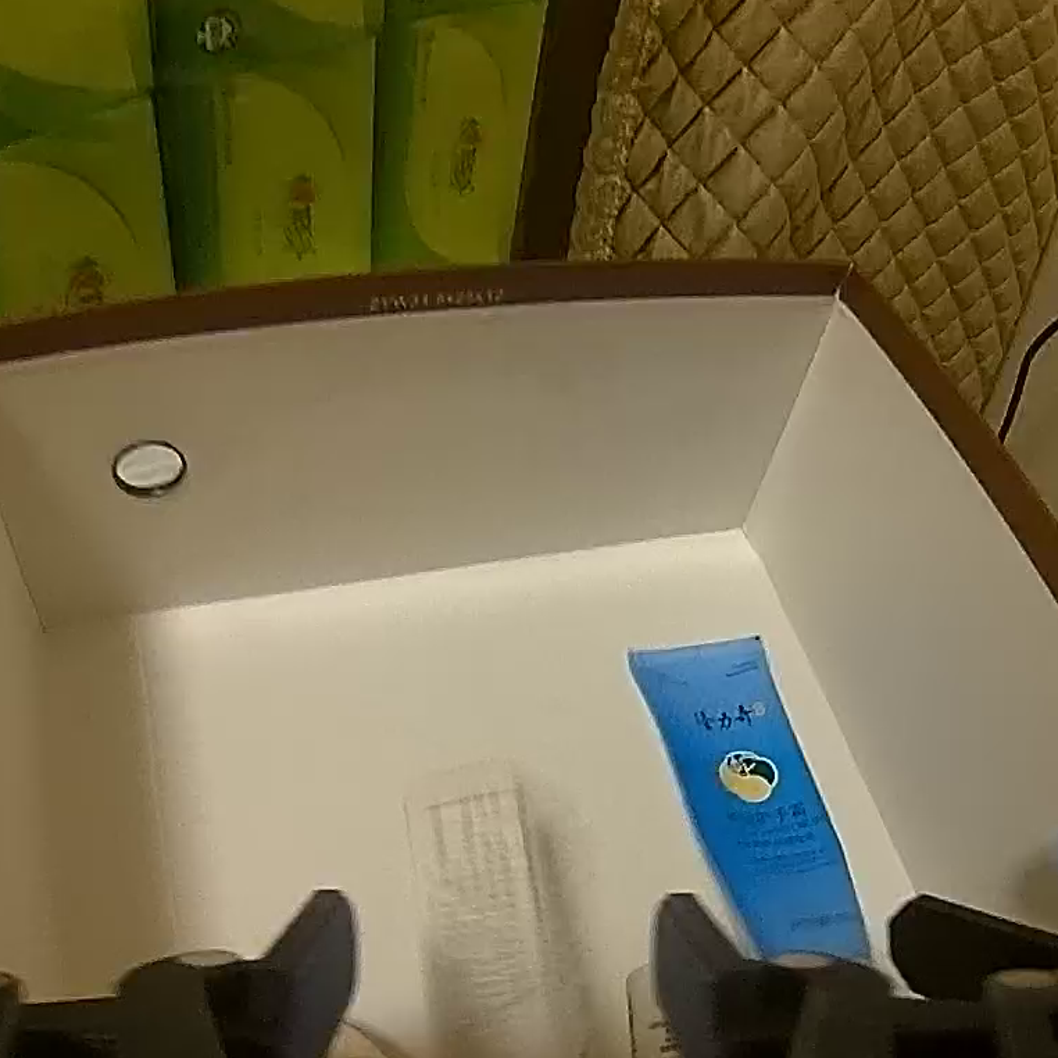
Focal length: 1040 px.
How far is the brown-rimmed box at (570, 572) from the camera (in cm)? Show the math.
Real span ~ 18.7 cm
Endpoints: (553, 267), (595, 992)
Apparent span = sqrt((595 - 553)**2 + (992 - 267)**2) = 726 px
Distance = focal length * real span / apparent span = 1040 * 18.7 / 726 = 26.8 cm
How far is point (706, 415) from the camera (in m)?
0.305
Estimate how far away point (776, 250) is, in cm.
53.2
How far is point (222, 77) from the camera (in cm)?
27.0
